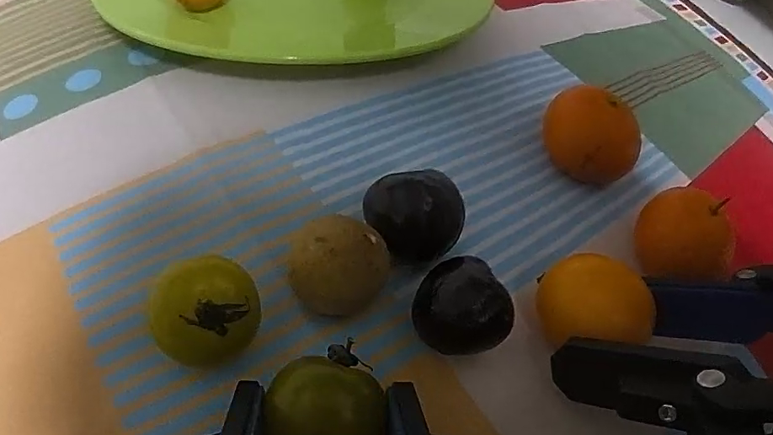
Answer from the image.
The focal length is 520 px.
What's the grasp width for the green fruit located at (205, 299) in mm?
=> about 28 millimetres
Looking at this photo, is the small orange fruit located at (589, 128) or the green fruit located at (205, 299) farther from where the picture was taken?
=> the small orange fruit
